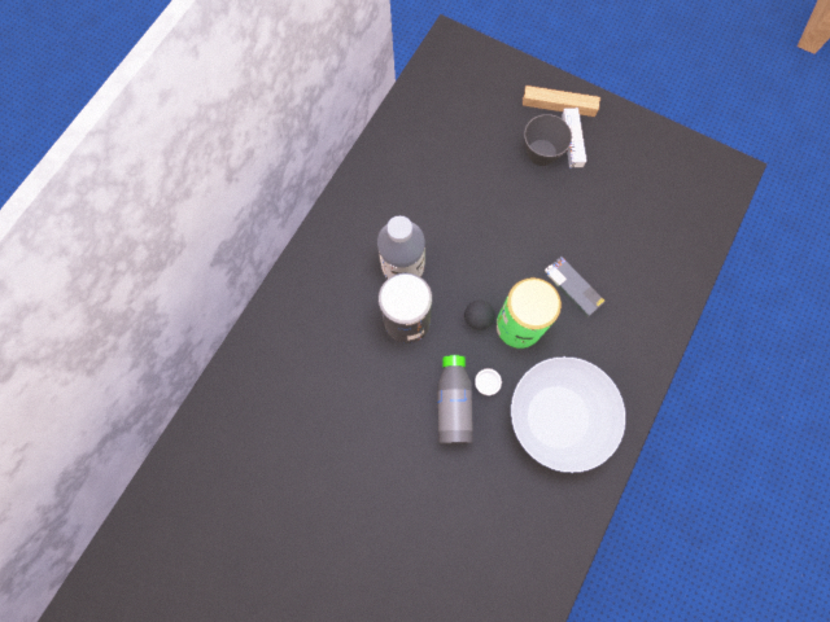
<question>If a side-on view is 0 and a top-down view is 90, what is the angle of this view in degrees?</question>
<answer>75</answer>
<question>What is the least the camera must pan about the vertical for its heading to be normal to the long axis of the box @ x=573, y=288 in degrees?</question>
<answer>50</answer>
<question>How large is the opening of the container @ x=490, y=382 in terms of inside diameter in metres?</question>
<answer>0.03</answer>
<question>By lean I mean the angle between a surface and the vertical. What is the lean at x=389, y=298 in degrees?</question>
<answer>89</answer>
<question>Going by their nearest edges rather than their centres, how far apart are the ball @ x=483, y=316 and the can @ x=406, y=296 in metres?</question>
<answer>0.05</answer>
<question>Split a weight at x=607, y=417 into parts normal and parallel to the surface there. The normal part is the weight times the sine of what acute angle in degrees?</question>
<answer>29</answer>
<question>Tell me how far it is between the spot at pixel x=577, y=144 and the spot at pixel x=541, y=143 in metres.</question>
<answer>0.06</answer>
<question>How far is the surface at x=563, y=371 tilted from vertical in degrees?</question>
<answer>29</answer>
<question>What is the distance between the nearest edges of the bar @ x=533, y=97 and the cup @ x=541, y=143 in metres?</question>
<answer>0.05</answer>
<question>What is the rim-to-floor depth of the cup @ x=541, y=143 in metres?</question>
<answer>0.05</answer>
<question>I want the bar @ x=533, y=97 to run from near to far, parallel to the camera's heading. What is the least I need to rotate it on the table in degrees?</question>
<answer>77</answer>
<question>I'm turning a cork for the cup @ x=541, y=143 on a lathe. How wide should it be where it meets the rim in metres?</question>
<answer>0.07</answer>
